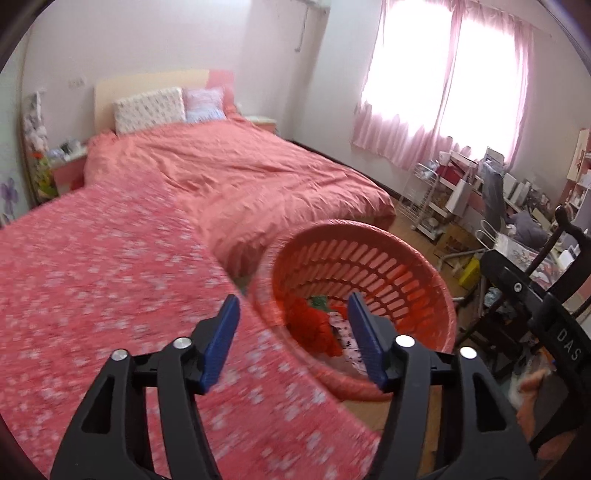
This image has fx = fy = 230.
**Does the point at (433,326) appear closer to the camera than the point at (155,337) in this picture? True or false?**
false

**how much further is the point at (263,139) than the point at (307,198) from the cam**
It's 69.4 cm deeper.

**Which of the point at (147,164) and the point at (235,367) is the camera farther from?**
The point at (147,164) is the more distant one.

**How much is the distance from the point at (147,164) to the point at (155,337)?**
My estimate is 118.0 cm.

**What distance is the point at (248,51) from the camera at?**
About 187.9 cm.

